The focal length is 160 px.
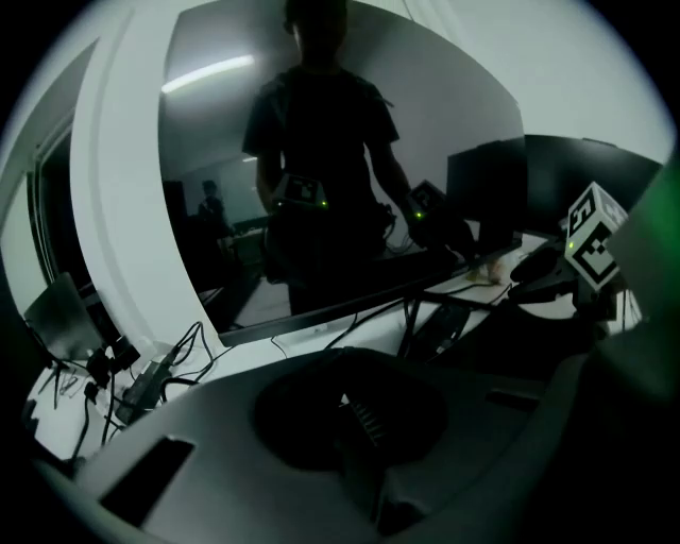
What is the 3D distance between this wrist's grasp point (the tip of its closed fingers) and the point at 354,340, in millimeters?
160

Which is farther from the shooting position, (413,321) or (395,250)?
(413,321)

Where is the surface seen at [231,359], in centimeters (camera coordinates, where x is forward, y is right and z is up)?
(23.1, -19.3, -15.4)

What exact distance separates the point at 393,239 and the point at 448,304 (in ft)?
0.70

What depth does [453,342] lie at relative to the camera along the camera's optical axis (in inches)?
7.50

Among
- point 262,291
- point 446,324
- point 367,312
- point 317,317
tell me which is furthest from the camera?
point 367,312

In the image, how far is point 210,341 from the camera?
0.863ft

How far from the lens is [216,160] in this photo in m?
0.08

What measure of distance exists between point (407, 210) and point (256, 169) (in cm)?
13.6

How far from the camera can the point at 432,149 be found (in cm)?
12.8

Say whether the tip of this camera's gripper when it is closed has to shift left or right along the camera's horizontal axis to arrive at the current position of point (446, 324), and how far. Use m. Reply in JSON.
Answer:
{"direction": "right", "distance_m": 0.163}

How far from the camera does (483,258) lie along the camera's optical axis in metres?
0.23

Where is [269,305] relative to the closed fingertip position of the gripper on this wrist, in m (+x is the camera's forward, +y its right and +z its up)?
(0.024, -0.071, 0.024)

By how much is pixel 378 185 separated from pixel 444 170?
0.300ft

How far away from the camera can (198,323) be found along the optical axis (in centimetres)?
27.7

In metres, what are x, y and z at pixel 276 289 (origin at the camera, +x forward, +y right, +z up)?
(0.132, -0.054, -0.014)

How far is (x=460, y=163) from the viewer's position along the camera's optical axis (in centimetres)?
14.4

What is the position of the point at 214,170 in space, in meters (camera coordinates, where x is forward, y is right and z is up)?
(0.083, -0.087, 0.071)

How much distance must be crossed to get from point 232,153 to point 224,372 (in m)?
0.30

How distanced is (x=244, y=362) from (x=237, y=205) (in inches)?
10.00

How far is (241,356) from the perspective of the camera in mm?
239

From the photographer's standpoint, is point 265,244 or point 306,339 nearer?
point 265,244

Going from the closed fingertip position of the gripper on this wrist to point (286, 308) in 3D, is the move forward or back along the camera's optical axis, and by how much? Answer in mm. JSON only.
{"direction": "forward", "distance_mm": 31}

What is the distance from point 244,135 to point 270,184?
0.133 ft

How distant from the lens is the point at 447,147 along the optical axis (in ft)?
0.43

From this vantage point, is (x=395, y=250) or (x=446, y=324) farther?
(x=446, y=324)

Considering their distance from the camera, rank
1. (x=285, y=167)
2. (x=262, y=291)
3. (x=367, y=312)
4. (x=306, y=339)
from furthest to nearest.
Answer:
(x=367, y=312), (x=306, y=339), (x=262, y=291), (x=285, y=167)
